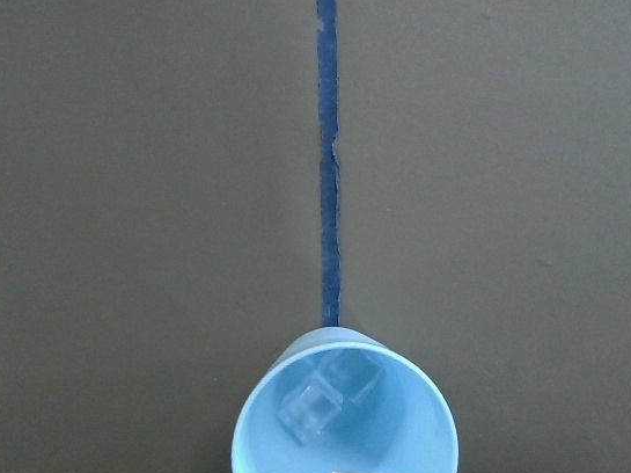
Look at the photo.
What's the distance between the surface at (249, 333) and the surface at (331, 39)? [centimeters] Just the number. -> 14.9
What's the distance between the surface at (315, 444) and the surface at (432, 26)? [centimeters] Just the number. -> 20.9
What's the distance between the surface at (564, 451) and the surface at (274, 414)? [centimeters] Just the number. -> 14.8
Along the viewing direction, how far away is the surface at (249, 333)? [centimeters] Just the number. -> 26.3
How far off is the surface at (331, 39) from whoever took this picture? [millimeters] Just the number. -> 261
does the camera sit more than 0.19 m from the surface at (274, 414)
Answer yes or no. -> Yes.
